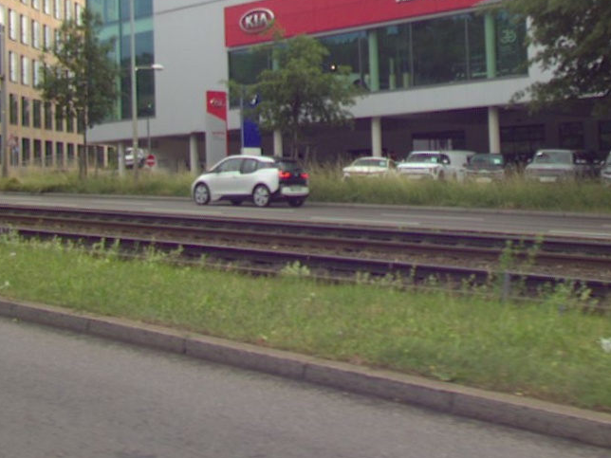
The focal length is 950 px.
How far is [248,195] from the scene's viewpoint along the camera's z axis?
28.9m

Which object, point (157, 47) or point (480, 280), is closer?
point (480, 280)

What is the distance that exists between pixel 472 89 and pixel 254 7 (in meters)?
13.0

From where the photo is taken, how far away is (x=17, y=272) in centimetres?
978

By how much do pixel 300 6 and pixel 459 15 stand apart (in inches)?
344

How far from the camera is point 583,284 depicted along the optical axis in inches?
385

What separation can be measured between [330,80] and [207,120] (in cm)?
1249

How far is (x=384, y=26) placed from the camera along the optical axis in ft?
135

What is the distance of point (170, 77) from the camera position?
50617mm

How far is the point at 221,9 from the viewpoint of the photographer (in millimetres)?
47889

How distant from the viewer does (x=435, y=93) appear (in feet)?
131

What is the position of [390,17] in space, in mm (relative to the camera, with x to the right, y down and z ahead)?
(3760, -9081, 40981)

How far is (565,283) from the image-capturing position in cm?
988

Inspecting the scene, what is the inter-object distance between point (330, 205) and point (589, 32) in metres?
9.75

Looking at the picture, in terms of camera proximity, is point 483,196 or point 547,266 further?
point 483,196

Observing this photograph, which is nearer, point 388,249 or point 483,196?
point 388,249

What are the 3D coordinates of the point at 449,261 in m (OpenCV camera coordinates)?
(1.89, 0.39, 12.51)

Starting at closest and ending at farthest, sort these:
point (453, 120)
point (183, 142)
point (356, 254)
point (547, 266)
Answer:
point (547, 266)
point (356, 254)
point (453, 120)
point (183, 142)

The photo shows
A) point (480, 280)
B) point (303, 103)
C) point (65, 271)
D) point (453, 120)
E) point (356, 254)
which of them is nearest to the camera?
point (65, 271)

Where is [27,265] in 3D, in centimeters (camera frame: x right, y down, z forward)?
(-299, 37, 1034)

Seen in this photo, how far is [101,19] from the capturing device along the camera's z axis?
131 feet

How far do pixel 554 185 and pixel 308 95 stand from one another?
937 cm

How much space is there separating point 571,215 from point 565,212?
12.7 inches
